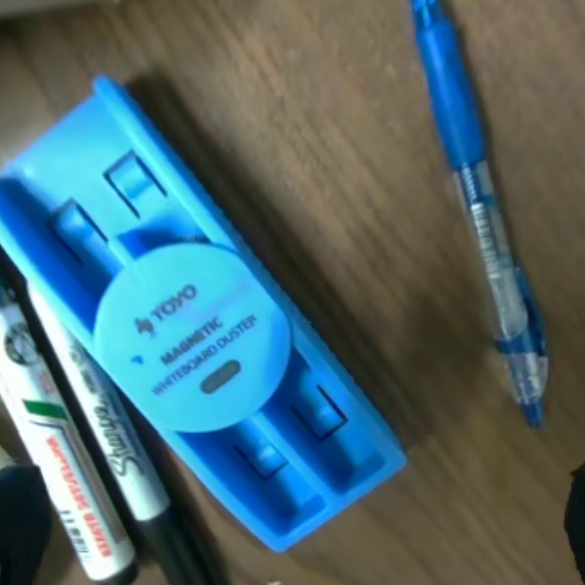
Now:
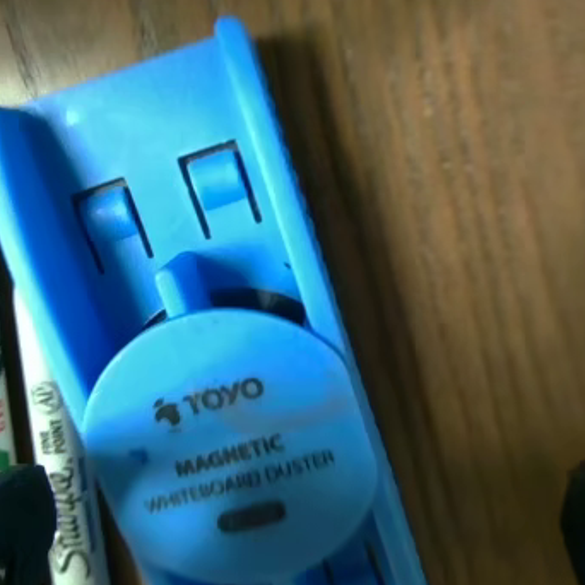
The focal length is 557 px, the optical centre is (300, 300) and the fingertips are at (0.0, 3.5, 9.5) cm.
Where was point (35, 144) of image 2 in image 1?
[11, 195]
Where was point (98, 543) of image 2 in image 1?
[138, 445]
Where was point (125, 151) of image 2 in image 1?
[68, 181]
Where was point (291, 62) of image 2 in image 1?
[152, 89]
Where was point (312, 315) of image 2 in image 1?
[212, 236]
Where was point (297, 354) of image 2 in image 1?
[209, 261]
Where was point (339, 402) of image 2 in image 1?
[245, 282]
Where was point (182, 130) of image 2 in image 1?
[97, 156]
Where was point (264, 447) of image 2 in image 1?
[210, 327]
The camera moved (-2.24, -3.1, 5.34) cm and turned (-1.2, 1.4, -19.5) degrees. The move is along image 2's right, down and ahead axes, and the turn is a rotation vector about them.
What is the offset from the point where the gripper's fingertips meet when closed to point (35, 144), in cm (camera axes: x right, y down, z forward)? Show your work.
Match in image 1: (11, 195)
Lens distortion: small
With the camera's turn undone = (11, 195) rotated by (1.2, -1.4, 19.5) degrees = (47, 87)
Parallax in y = 87 − 144 = -57 px
Pixels from centre = 87 − 300 = -213 px
Depth = (focal length × move down − pixels from centre × move ahead) ÷ parallax = (557 × (-3.1) − (-213) × 5.34) ÷ (-57) = (-1726.7 − (-1137.42)) ÷ (-57) = -589.28 ÷ (-57) = 10.3 cm
Right of the camera = (x − centre x) × depth ÷ focal length = (35 − 300) × 10.3 ÷ 557 = -4.9 cm
Down from the camera = (y − centre y) × depth ÷ focal length = (144 − 300) × 10.3 ÷ 557 = -2.9 cm
From the fingertips = (right, down, depth) − fingertips = (-4.9, -2.9, 10.3) − (0.0, 3.5, 9.5) = (-4.9, -6.4, 0.8) cm
Between the fingers? no
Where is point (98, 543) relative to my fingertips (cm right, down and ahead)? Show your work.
Match in image 1: (138, 445)
Lens distortion: small
With the camera's turn undone = (138, 445) rotated by (1.2, -1.4, 19.5) degrees = (87, 369)
Parallax in y = 369 − 543 = -174 px
Pixels from centre = 369 − 300 = 69 px
Depth = (focal length × move down − pixels from centre × move ahead) ÷ parallax = (557 × (-3.1) − 69 × 5.34) ÷ (-174) = (-1726.7 − 368.46) ÷ (-174) = -2095.16 ÷ (-174) = 12.0 cm
Right of the camera = (x − centre x) × depth ÷ focal length = (98 − 300) × 12.0 ÷ 557 = -4.4 cm
Down from the camera = (y − centre y) × depth ÷ focal length = (543 − 300) × 12.0 ÷ 557 = 5.2 cm
From the fingertips = (right, down, depth) − fingertips = (-4.4, 5.2, 12.0) − (0.0, 3.5, 9.5) = (-4.4, 1.7, 2.5) cm
Between the fingers? no
